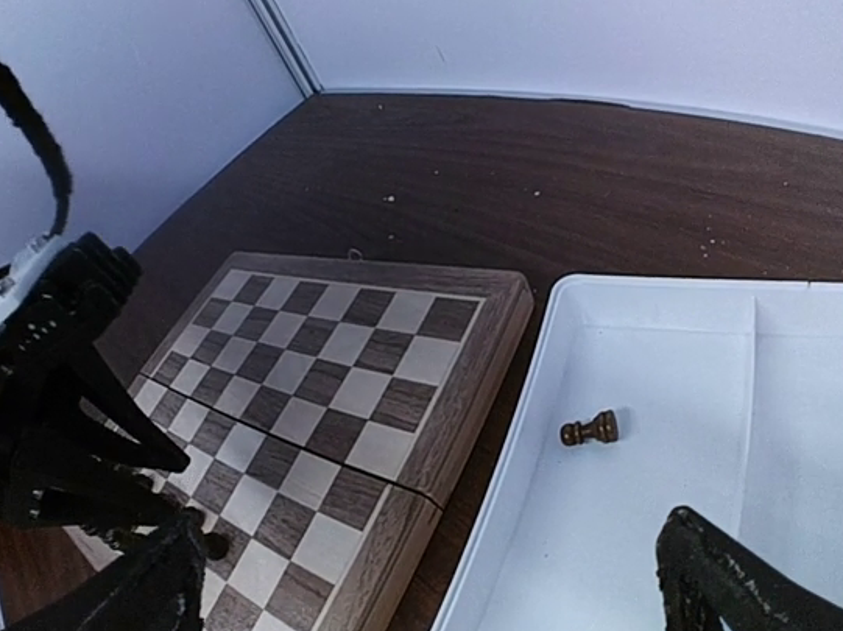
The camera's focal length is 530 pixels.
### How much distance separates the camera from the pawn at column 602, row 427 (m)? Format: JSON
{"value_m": 0.234}

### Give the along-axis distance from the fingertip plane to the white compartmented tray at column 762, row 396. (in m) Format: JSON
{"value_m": 0.113}

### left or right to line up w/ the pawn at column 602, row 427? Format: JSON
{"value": "right"}

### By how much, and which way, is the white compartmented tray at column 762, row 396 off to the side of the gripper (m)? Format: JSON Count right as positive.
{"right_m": 0.164}

